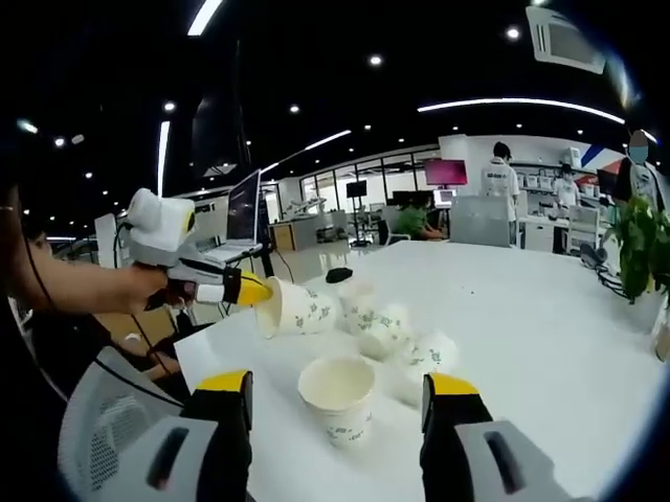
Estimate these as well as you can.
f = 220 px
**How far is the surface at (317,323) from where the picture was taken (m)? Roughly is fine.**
About 0.26 metres.

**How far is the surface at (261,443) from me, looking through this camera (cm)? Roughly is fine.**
It's about 20 centimetres away.

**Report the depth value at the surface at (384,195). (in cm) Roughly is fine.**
That's 532 centimetres.

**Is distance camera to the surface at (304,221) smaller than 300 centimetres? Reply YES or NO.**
NO

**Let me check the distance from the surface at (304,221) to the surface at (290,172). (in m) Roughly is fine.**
approx 1.59 metres

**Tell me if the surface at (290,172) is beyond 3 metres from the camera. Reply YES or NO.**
YES

